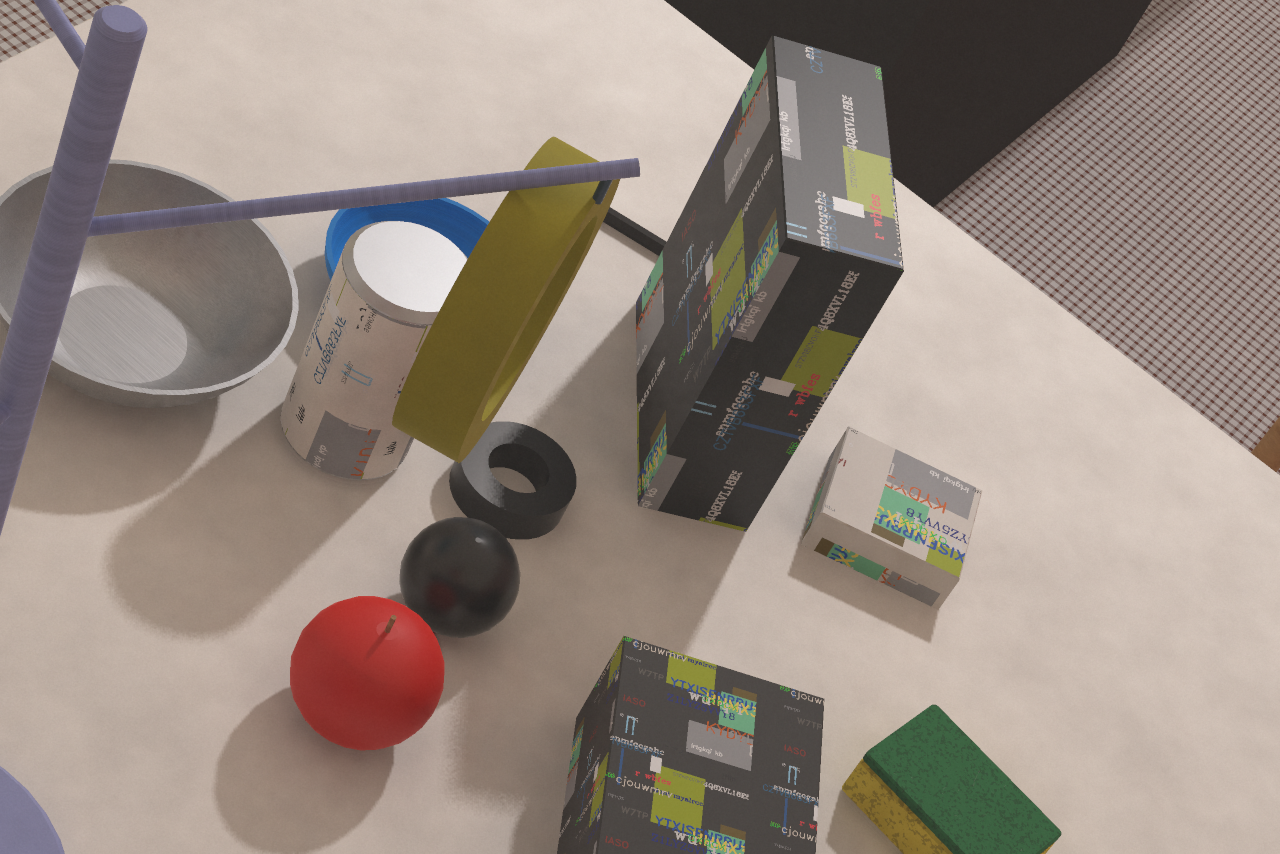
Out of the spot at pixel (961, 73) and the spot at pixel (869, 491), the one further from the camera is the spot at pixel (961, 73).
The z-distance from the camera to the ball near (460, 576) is 1.2 m.
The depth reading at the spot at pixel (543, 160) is 0.8 m.
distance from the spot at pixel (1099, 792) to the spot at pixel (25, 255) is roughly 0.6 m
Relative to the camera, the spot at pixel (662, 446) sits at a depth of 1.3 m.
